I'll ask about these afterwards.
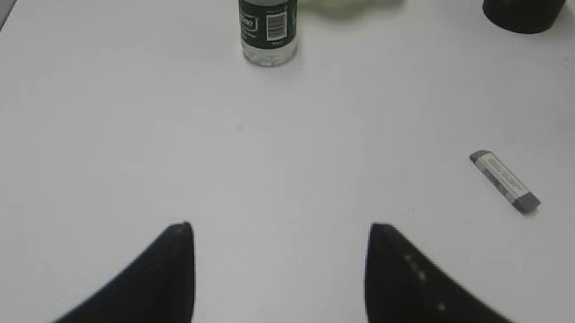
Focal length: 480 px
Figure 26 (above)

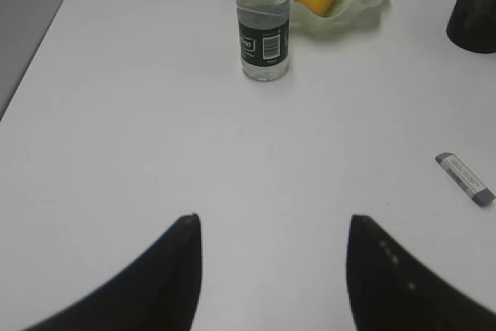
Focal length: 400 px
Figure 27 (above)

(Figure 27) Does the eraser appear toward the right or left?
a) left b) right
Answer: b
